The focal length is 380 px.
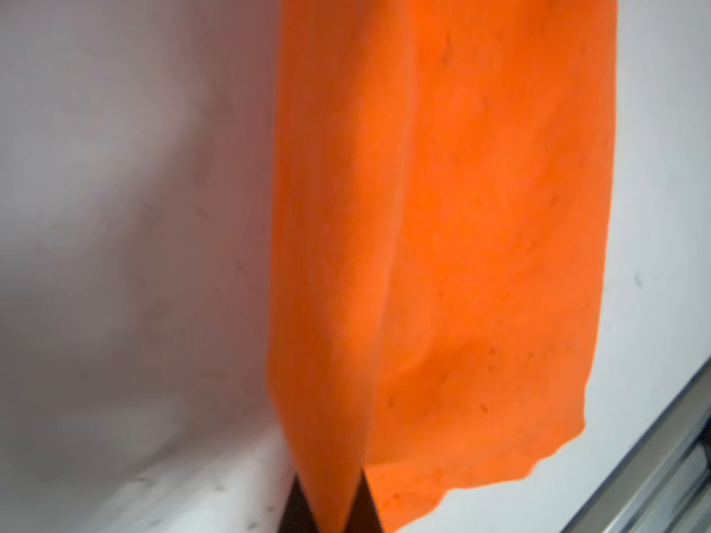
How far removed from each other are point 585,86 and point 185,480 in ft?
0.547

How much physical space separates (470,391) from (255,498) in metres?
0.073

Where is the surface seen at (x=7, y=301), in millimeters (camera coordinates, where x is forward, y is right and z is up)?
(84, -81, -7)

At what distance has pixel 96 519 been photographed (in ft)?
0.331

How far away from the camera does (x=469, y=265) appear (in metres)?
0.113

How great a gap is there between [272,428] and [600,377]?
14.9 centimetres

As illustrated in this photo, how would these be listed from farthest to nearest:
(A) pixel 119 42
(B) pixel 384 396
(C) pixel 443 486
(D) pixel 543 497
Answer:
(D) pixel 543 497 → (C) pixel 443 486 → (B) pixel 384 396 → (A) pixel 119 42

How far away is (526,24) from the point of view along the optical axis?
104mm

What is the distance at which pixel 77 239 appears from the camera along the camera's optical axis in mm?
88

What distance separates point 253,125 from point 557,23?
0.303 ft

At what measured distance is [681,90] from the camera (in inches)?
6.83

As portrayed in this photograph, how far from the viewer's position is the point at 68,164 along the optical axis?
84 mm

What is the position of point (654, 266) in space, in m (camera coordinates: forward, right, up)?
(0.185, 0.139, 0.000)

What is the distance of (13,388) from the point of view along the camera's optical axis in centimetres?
8.8

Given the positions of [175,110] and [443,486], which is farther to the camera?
[443,486]

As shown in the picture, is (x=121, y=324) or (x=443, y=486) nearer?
(x=121, y=324)

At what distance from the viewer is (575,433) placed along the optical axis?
174 mm

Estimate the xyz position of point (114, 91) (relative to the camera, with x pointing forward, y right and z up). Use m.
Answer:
(0.086, -0.057, 0.039)

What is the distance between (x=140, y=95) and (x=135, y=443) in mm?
85

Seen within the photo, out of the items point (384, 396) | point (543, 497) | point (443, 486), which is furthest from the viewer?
point (543, 497)

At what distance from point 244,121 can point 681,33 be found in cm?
19.4

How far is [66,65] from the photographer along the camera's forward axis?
3.20 inches

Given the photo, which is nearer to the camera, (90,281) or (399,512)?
(90,281)
